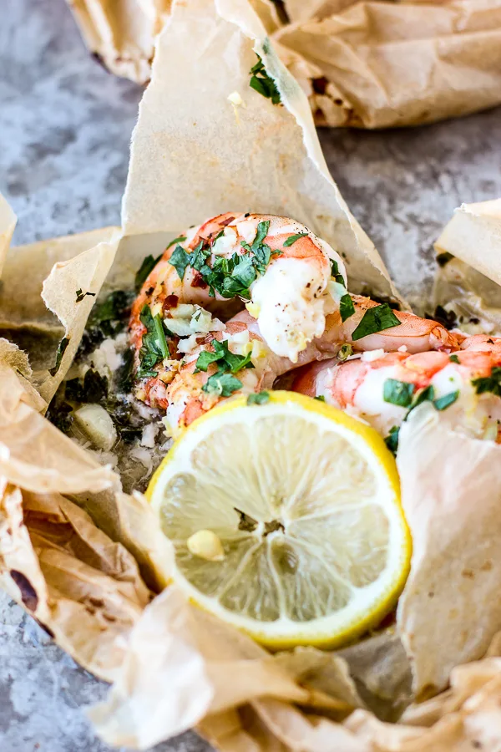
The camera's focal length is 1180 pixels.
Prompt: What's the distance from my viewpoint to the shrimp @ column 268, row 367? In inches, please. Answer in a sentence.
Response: Looking through the camera, the shrimp @ column 268, row 367 is about 10.5 inches away.

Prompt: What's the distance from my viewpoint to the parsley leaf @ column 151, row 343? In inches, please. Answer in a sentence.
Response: Looking through the camera, the parsley leaf @ column 151, row 343 is about 11.0 inches away.

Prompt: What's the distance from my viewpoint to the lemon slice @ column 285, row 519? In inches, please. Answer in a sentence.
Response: Looking through the camera, the lemon slice @ column 285, row 519 is about 9.6 inches away.

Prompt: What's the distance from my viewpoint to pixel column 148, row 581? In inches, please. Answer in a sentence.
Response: Looking through the camera, pixel column 148, row 581 is about 9.8 inches away.

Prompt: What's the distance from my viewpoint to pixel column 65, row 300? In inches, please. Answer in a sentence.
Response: Looking through the camera, pixel column 65, row 300 is about 10.9 inches away.

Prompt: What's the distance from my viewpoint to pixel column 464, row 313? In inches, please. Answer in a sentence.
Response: Looking through the camera, pixel column 464, row 313 is about 12.1 inches away.

